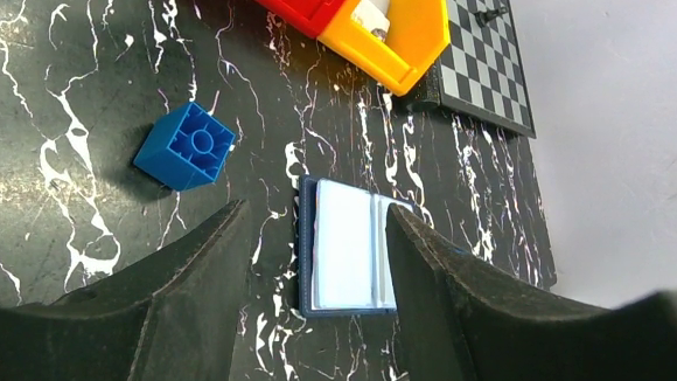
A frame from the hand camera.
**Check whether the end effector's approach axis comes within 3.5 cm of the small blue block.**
no

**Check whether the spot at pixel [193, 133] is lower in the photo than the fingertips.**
no

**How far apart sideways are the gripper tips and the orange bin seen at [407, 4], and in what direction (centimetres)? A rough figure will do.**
right 9 cm

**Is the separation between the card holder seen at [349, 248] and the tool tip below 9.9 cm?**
no

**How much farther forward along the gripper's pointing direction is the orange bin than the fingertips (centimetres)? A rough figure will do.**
about 33 cm

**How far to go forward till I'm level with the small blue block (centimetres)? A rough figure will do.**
about 8 cm

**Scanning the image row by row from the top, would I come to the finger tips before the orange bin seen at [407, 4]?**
no

